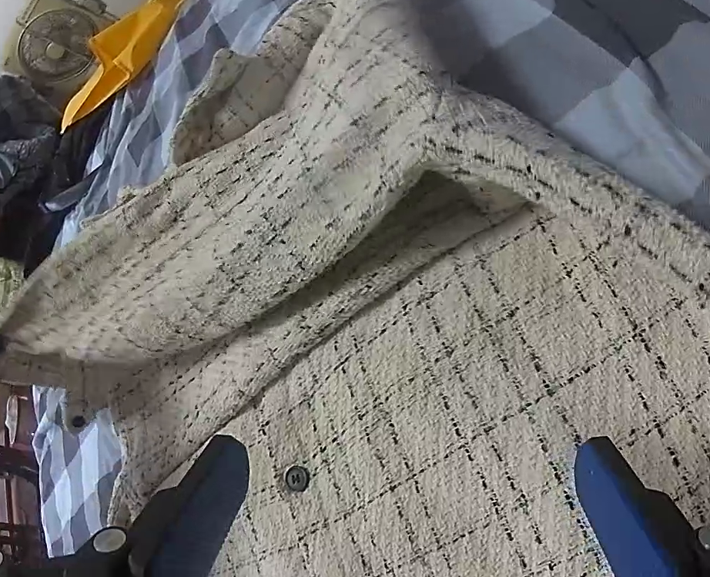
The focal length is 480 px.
- Next: depth of pixel (x=115, y=343) minus depth of pixel (x=631, y=362). A rough figure will do.
- 15 cm.
- Relative to the camera, is pixel (x=118, y=280) nearer than pixel (x=349, y=565)? Reply YES or NO.
- NO
- Report the depth difference of pixel (x=78, y=516) with respect to pixel (x=198, y=513). A rough figure will do.
- By about 37 cm.
- So how far away from us is pixel (x=679, y=407) in this picture? A rough figure will do.
- It's about 13 cm away.
- Now find how far pixel (x=198, y=513) is from pixel (x=118, y=280). A rough figure will do.
- I get 24 cm.
